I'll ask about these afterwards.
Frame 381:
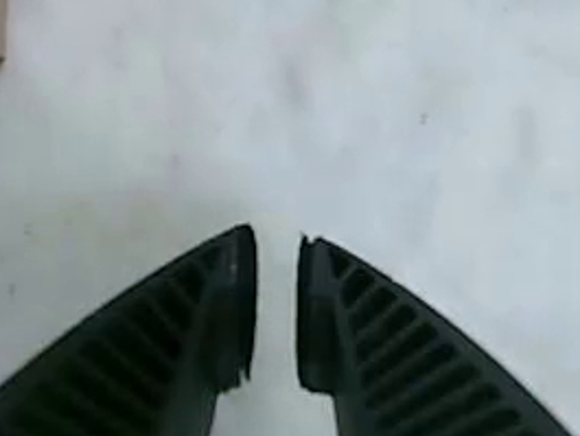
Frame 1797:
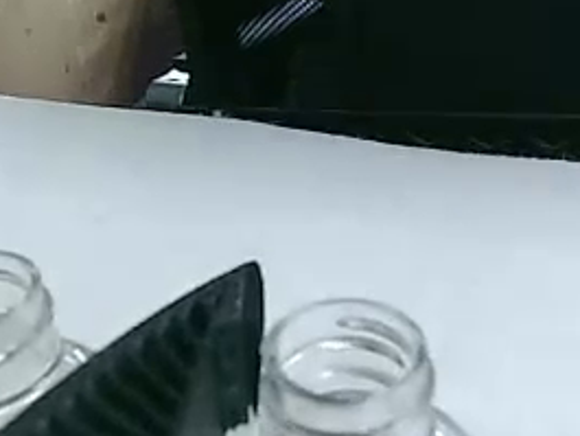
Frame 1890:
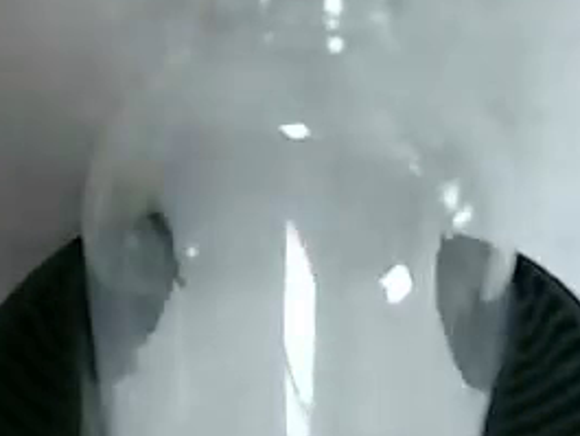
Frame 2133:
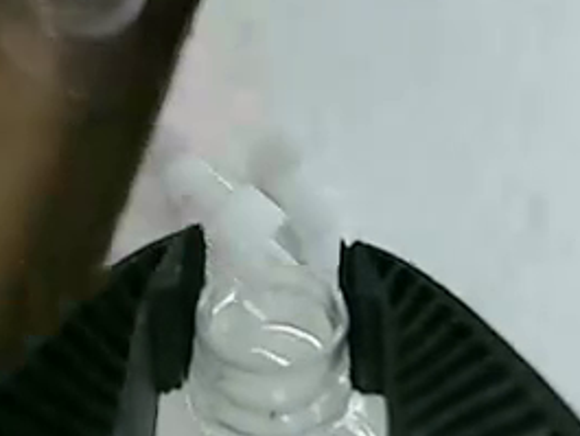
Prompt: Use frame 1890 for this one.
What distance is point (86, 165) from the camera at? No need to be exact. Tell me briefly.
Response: About 128 mm.

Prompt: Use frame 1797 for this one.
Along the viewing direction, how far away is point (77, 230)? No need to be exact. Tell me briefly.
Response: It's roughly 335 mm from the lens.

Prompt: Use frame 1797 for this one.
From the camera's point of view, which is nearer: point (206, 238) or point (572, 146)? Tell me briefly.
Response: Closer: point (206, 238)

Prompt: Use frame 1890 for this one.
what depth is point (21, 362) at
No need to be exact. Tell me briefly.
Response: Close to 109 mm.

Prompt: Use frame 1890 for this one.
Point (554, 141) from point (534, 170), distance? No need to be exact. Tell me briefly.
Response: About 5 mm.

